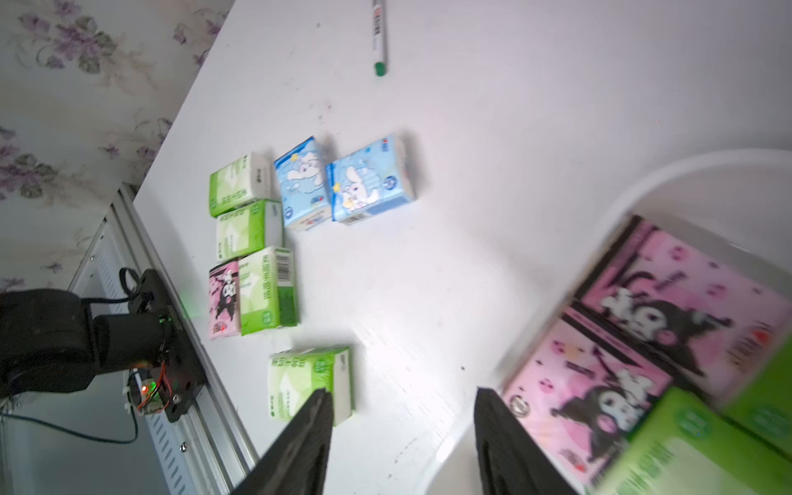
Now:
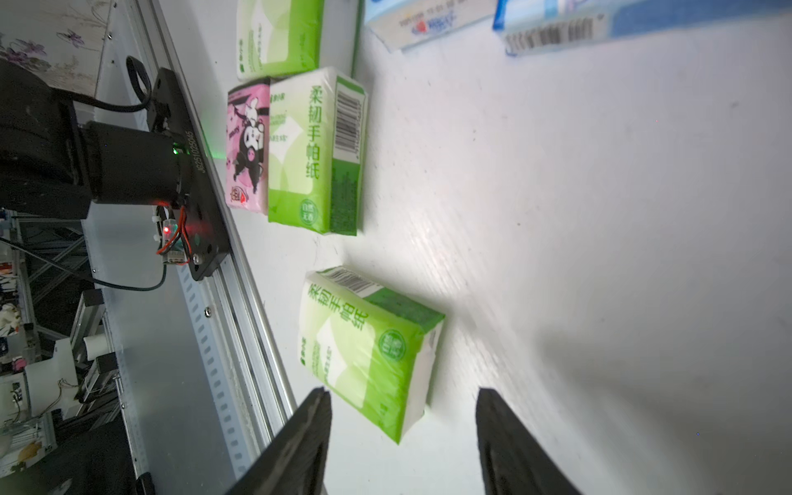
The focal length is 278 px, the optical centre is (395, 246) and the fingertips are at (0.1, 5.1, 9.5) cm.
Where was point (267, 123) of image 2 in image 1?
[238, 279]
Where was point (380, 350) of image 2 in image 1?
[314, 371]
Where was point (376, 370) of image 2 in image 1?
[314, 386]
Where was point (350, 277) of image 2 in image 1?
[296, 350]
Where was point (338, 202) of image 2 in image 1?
[283, 308]
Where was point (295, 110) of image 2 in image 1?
[254, 269]
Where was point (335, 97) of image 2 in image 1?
[275, 258]
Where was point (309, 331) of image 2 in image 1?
[275, 388]
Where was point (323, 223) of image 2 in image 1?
[276, 320]
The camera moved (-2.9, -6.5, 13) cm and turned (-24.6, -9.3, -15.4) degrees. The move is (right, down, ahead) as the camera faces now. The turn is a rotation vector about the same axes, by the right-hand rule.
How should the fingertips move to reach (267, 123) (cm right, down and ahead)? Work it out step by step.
Match in image 1: (238, 279)
Lens distortion: small
Corrected for the turn = (238, 279) rotated by (24.6, 9.3, 15.4) degrees = (297, 122)
Disparity in x = 297 - 267 = 30 px
Pixels from centre = 297 - 395 = -98 px
Depth = (focal length × move right - pixels from centre × move ahead) / disparity = (278 × (-2.9) - (-98) × 13) / 30 = (-806.2 - (-1274)) / 30 = 467.8 / 30 = 15.6 cm
Right of the camera ≈ -7.1 cm
Down from the camera ≈ -6.4 cm
From the fingertips = (right, down, depth) - fingertips = (-7.1, -6.4, 15.6) - (0.1, 5.1, 9.5) = (-7.2, -11.5, 6.1) cm
Between the fingers? no
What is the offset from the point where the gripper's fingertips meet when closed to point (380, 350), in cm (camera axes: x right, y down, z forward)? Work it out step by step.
Match in image 1: (314, 371)
Lens distortion: small
Corrected for the turn = (314, 371) rotated by (24.6, 9.3, 15.4) degrees = (354, 226)
Disparity in y = 226 - 350 = -124 px
Pixels from centre = 226 - 246 = -20 px
Depth = (focal length × move down - pixels from centre × move ahead) / disparity = (278 × (-6.5) - (-20) × 13) / (-124) = (-1807 - (-260)) / (-124) = -1547 / (-124) = 12.5 cm
Right of the camera ≈ -0.7 cm
Down from the camera ≈ 4.4 cm
From the fingertips = (right, down, depth) - fingertips = (-0.7, 4.4, 12.5) - (0.1, 5.1, 9.5) = (-0.8, -0.7, 3.0) cm
Between the fingers? no
